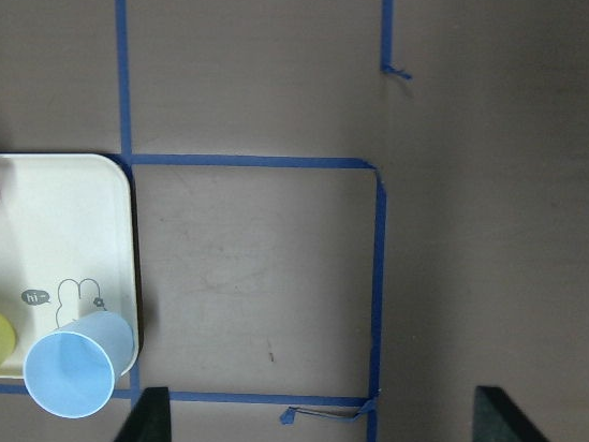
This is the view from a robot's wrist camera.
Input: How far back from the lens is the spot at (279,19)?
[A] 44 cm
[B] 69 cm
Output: [A]
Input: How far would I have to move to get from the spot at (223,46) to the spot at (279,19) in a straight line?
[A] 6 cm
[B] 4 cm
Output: [A]
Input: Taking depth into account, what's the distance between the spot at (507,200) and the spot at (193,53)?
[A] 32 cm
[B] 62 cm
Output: [A]
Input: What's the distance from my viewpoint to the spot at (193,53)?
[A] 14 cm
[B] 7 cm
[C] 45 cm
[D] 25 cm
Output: [C]
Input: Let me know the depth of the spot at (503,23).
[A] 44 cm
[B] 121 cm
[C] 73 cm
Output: [A]
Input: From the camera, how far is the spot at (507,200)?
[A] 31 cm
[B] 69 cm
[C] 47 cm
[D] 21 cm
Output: [C]
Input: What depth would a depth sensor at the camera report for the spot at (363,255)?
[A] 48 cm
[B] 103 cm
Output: [A]
